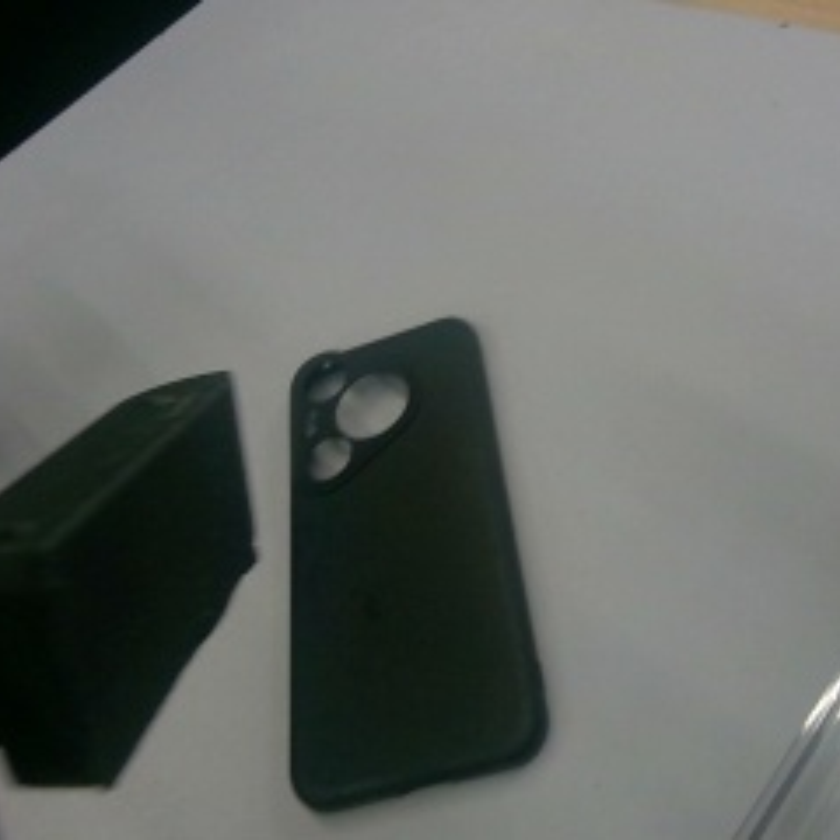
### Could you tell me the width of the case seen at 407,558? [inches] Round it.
3 in.

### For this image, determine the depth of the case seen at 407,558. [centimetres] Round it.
24 cm.

